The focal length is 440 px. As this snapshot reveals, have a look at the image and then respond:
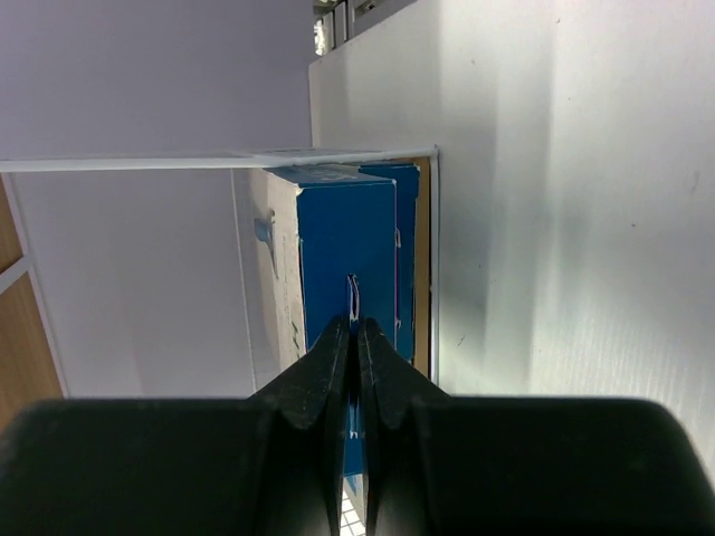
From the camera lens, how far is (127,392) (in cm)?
40.2

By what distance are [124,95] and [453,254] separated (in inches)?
11.84

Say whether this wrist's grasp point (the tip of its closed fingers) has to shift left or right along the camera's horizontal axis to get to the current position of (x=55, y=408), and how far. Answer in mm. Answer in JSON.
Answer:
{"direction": "left", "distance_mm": 20}

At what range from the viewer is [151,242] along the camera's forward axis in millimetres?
382

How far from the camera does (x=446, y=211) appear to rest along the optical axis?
23.4 centimetres

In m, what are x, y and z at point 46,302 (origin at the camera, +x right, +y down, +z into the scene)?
(-0.248, 0.029, 0.350)

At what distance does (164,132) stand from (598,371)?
1.187ft

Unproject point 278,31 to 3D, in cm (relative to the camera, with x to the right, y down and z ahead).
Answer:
(-6.7, -20.7, 38.4)

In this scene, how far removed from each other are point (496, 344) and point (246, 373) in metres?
0.29

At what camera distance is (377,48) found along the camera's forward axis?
0.28m

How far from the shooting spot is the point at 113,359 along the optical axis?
39.0cm

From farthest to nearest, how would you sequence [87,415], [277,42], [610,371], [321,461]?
[277,42], [610,371], [321,461], [87,415]

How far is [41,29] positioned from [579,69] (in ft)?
1.23

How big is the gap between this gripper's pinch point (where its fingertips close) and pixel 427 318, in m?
0.12

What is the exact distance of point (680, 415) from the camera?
0.13m

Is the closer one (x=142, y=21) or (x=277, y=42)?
(x=142, y=21)

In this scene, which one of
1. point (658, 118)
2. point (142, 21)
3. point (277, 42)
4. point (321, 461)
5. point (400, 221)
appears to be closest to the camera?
point (321, 461)

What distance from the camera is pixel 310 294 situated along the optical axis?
0.14 metres

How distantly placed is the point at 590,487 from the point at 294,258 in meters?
0.12

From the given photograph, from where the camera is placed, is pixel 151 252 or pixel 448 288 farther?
pixel 151 252

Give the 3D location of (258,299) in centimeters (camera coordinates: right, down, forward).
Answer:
(-9.1, 3.1, 41.5)

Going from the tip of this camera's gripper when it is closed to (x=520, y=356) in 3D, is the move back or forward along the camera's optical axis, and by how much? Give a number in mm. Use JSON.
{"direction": "forward", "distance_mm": 47}

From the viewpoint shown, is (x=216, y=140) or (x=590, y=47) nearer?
(x=590, y=47)

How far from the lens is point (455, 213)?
22.8 cm

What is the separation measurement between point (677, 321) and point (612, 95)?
7.4cm

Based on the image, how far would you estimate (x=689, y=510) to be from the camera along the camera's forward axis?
28mm

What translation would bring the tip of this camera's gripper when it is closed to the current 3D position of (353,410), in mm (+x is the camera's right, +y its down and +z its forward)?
(2, 25, -16)
